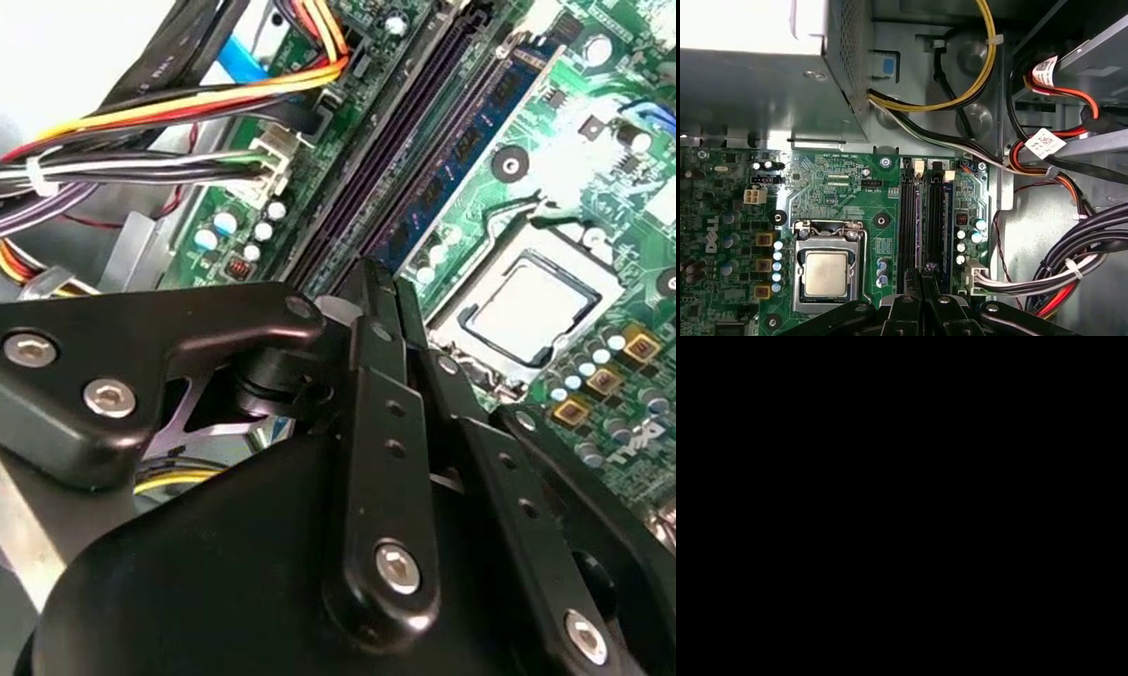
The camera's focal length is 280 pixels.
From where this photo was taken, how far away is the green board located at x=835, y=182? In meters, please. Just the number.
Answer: 0.205
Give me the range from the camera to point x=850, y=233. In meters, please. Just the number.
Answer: 0.201
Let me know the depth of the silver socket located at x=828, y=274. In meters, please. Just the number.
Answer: 0.196
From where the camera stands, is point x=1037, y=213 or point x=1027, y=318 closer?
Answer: point x=1027, y=318
